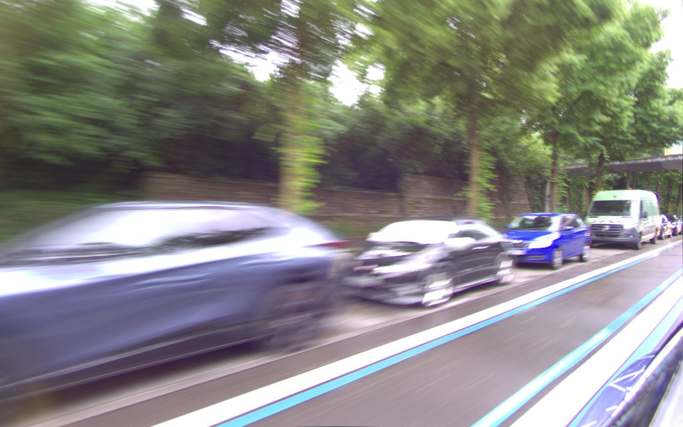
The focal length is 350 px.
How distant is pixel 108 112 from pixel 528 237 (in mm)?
12414

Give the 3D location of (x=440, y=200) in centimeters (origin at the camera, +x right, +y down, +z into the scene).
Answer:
(609, -51, 2070)

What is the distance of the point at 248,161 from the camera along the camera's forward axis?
14608 mm

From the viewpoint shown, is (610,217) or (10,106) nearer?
(10,106)

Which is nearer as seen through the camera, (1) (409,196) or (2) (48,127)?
(2) (48,127)

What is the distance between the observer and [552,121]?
1726 centimetres

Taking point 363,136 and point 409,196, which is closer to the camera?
point 363,136

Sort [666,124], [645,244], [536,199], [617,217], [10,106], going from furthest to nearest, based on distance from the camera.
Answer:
[536,199], [666,124], [645,244], [617,217], [10,106]

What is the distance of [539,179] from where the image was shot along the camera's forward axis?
30.4m

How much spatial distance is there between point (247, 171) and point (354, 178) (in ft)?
20.6

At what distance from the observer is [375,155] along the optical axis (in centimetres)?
1893

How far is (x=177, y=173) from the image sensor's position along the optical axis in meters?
12.3

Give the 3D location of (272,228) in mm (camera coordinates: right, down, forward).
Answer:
(-733, 204, 3998)

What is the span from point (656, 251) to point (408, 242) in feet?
44.2

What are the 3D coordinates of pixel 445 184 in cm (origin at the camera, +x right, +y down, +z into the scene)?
(653, -144, 2128)

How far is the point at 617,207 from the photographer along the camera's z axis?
1685cm

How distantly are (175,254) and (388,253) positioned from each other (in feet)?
11.1

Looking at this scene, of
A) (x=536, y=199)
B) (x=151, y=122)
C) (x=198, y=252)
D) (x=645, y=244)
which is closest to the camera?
(x=198, y=252)

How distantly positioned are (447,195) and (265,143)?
12561 millimetres

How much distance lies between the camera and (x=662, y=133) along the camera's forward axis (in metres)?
19.5

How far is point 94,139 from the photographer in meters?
9.84

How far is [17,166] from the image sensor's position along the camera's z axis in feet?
38.3

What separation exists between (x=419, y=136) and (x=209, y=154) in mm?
8768
